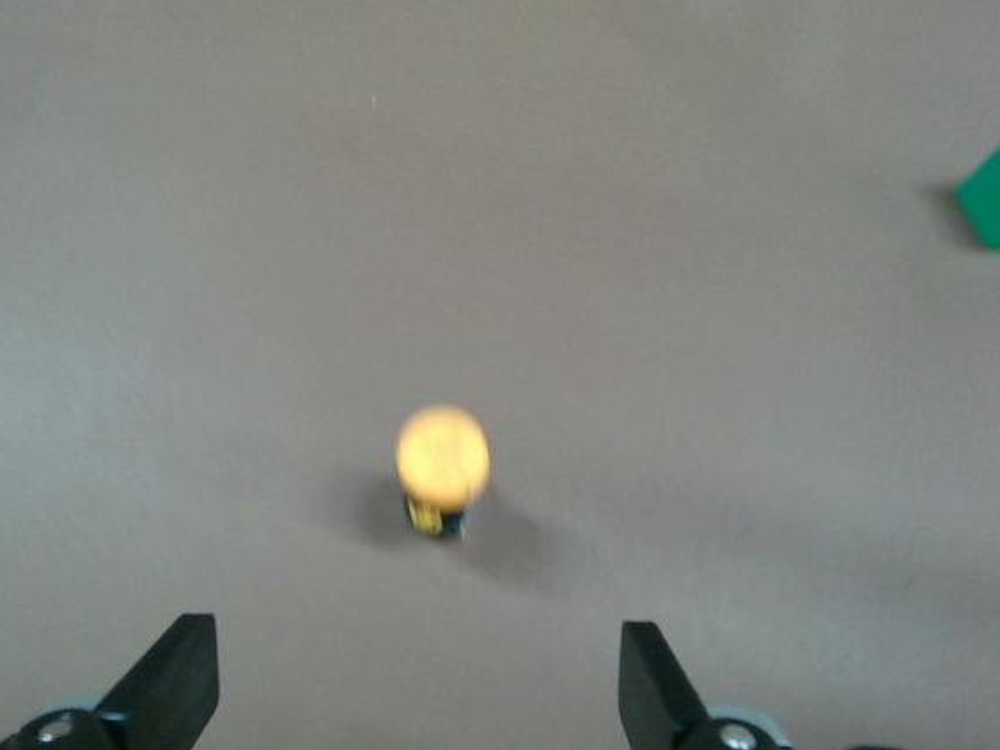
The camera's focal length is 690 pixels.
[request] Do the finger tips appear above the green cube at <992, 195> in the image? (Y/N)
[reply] N
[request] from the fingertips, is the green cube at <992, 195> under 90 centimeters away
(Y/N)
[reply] Y
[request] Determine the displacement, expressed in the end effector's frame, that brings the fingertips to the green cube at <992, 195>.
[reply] right: 32.2 centimeters / up: 16.1 centimeters / forward: 25.3 centimeters
